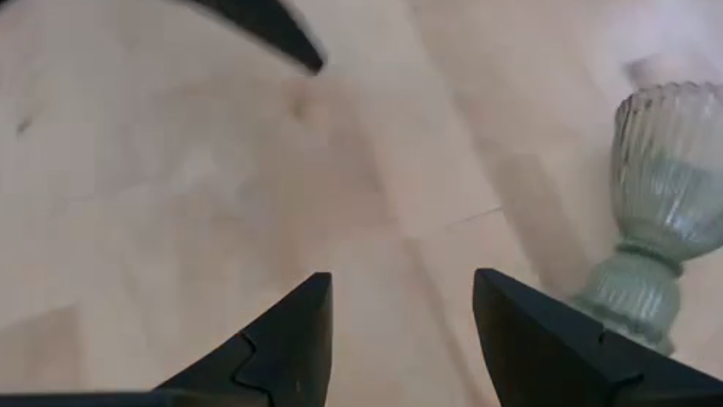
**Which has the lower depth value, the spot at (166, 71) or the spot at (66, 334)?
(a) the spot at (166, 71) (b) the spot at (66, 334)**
(b)

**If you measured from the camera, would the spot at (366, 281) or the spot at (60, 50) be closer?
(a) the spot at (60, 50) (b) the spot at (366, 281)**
(b)

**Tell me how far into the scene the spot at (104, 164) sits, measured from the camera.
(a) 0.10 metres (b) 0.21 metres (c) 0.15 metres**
(b)

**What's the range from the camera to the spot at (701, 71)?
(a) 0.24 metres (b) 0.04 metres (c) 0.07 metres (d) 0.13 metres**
(a)

